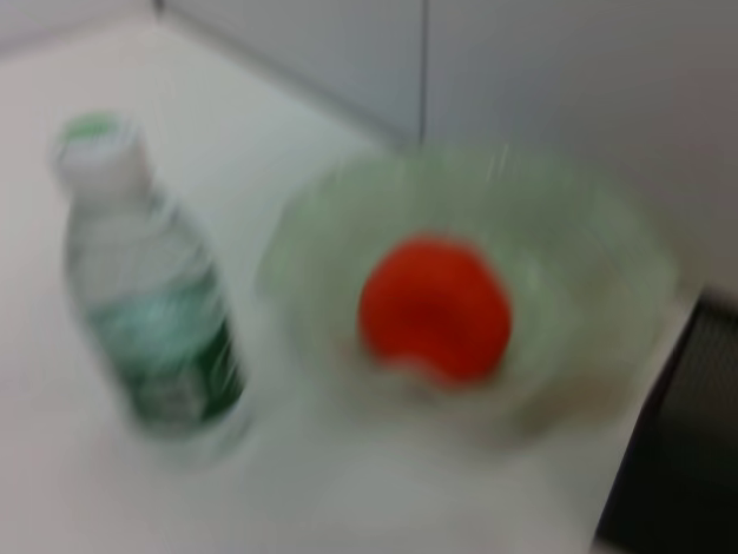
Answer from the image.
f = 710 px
1. In terms of distance to the camera, which is greater: the bottle at pixel (153, 335) or the plate at pixel (584, 241)?
plate
2. How far into the scene is the orange at pixel (433, 304), counting from the camera, in cm? Number only.
35.0
3. Checking: how far is the spot at pixel (324, 526) from my camera right now, in cm? Number only.
33.3
4. Looking at this photo, what's the depth of the spot at pixel (248, 442), in cm? Number only.
36.9
